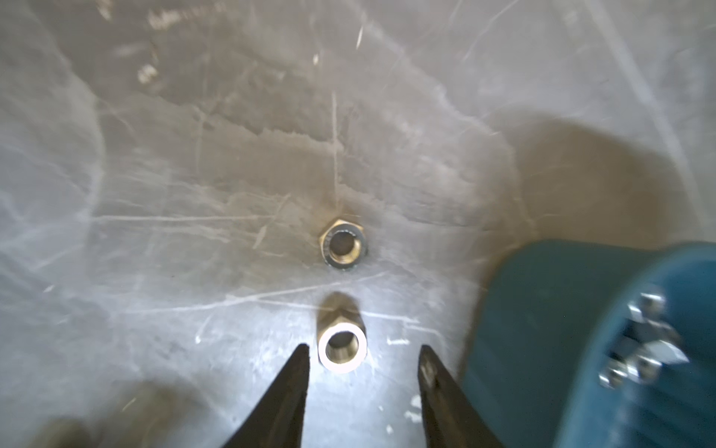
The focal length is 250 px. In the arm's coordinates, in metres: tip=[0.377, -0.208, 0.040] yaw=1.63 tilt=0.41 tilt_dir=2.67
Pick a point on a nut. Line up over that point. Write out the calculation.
Nut: pixel (341, 241)
Spot straight below the gripper: (347, 321)
Gap right in the picture ≈ -0.002 m
Gap up in the picture ≈ 0.035 m
Picture right, in the arm's axes = (cos(yaw), sin(yaw)) = (cos(1.63), sin(1.63)) = (-0.059, 0.998)
Picture up, in the arm's axes = (-sin(yaw), cos(yaw)) = (-0.998, -0.059)
Move = gap right · picture right + gap up · picture up = -0.002 · (-0.059, 0.998) + 0.035 · (-0.998, -0.059) = (-0.035, -0.004) m
Goal = tip + move = (0.377, -0.208) + (-0.035, -0.004) = (0.342, -0.212) m
Distance to move = √((-0.035)² + (-0.004)²) = 0.035 m
Lined up before moving (within 0.02 m)? 0.035 ≥ 0.02, so no
